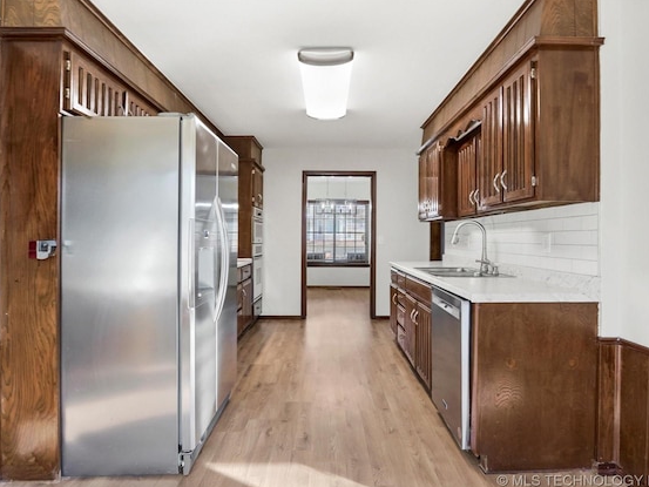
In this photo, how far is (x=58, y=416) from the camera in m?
2.08

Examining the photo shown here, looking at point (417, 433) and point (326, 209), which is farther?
point (326, 209)

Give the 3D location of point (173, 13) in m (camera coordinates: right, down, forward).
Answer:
(-0.87, -1.33, 2.50)

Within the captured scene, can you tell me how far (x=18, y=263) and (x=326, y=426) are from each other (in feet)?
6.25

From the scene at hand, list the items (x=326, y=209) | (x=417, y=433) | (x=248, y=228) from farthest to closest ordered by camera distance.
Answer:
(x=326, y=209) → (x=248, y=228) → (x=417, y=433)

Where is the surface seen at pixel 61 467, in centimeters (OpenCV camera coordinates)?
(-128, 109, 212)

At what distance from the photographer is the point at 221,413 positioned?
2.83 m

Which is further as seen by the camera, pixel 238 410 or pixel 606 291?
pixel 238 410

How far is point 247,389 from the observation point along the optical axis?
10.9ft

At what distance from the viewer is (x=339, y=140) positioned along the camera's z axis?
5.61m

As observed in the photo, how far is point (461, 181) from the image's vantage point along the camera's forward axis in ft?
11.9

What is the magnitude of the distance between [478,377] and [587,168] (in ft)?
3.82

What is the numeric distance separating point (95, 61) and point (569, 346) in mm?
2927

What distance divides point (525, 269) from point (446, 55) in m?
1.59

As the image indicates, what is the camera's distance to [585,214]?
2204mm

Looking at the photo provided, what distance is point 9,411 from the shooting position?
2078 mm

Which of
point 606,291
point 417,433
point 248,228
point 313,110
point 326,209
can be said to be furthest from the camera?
point 326,209

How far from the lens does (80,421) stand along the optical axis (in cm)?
210

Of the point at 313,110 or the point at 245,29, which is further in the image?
the point at 313,110

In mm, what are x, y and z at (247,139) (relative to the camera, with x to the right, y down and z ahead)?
(-971, -1311, 5409)

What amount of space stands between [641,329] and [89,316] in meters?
2.59

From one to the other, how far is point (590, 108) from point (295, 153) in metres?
4.44

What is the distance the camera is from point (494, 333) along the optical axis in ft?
6.86
